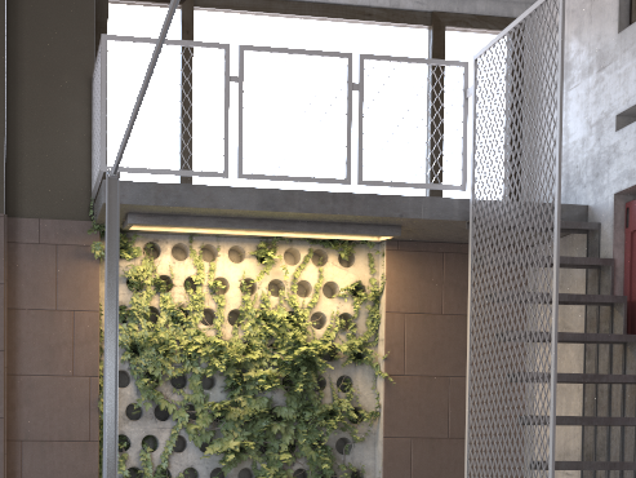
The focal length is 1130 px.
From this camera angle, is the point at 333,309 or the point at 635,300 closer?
the point at 635,300

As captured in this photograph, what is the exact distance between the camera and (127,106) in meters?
9.27

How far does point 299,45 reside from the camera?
974 centimetres

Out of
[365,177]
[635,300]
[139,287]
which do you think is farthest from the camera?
[365,177]

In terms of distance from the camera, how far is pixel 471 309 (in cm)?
847

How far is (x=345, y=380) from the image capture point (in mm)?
9505

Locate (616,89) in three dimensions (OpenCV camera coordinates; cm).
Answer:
(212, -101, 884)

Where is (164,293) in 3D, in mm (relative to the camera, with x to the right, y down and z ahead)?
(-1210, 416, 9043)

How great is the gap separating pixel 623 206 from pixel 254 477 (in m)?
3.42

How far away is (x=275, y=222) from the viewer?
8641 mm

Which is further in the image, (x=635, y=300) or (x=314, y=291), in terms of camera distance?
(x=314, y=291)

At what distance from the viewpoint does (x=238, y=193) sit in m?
8.33

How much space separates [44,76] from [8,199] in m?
0.98

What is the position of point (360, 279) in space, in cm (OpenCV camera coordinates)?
(35, 33, 951)

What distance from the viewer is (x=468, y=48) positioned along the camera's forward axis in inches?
399

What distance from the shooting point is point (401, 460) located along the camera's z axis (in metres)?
9.14

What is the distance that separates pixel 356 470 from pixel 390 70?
10.8 ft

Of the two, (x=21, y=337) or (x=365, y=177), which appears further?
(x=365, y=177)

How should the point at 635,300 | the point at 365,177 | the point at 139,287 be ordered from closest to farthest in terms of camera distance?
the point at 635,300 < the point at 139,287 < the point at 365,177

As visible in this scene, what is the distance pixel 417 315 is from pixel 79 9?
3.54m

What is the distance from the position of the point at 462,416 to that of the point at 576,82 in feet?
8.84

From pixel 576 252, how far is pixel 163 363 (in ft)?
10.8

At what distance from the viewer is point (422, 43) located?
1004 cm
